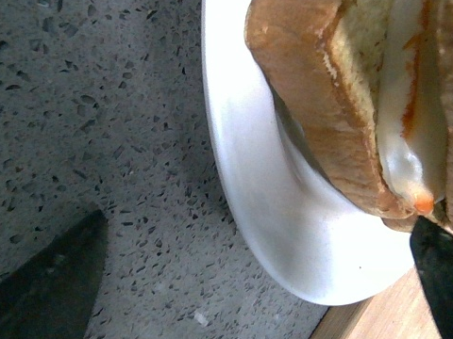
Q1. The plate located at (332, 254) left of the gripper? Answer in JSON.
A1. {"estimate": false}

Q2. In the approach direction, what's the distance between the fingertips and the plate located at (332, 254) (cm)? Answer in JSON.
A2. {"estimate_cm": 2}

